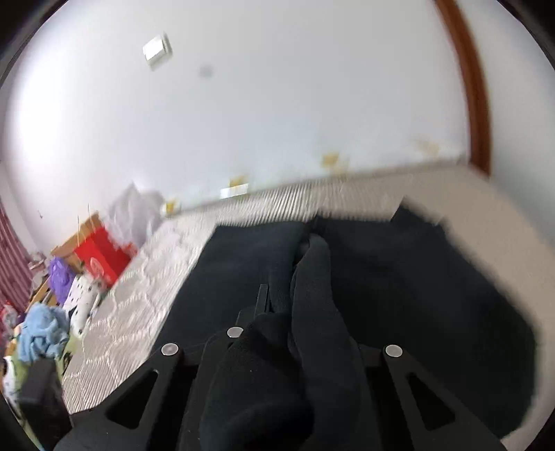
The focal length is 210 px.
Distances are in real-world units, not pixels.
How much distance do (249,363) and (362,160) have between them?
51.7cm

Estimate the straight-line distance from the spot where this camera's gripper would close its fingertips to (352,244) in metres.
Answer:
0.17

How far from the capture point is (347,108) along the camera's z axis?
422 millimetres

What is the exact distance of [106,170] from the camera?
59.6 cm

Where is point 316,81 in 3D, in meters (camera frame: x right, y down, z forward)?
(0.085, -0.354, 0.397)

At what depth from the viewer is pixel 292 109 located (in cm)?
44.5

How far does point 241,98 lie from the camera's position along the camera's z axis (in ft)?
1.45

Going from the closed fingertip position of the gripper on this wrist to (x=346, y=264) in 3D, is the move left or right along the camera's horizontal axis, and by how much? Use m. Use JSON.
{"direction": "right", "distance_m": 0.076}

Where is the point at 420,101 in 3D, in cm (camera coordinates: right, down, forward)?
(34.9, -33.1, 36.5)

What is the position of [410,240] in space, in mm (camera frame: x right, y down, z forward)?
(167, 7, 238)

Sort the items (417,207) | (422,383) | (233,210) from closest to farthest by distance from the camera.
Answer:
(422,383) < (417,207) < (233,210)

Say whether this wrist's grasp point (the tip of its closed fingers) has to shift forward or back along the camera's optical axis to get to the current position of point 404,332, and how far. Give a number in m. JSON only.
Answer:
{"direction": "forward", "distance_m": 0.025}

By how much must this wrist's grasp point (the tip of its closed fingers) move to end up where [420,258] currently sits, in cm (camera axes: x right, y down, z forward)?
(16.3, -0.9, 8.2)

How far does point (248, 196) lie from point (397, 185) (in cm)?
37.9

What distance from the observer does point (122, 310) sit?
0.35 meters

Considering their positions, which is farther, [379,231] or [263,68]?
[263,68]

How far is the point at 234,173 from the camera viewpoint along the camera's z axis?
0.55m

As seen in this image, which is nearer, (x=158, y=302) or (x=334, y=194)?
(x=158, y=302)

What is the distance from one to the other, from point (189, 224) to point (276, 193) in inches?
10.29

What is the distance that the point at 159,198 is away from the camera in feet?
2.05

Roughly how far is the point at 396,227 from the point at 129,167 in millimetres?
783

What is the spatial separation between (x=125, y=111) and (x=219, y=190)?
44.1 centimetres

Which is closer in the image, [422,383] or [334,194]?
[422,383]

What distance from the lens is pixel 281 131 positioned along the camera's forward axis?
47.8cm

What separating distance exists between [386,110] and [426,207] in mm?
267

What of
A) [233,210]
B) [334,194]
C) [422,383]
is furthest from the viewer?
[233,210]

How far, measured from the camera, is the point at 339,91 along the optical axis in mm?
401
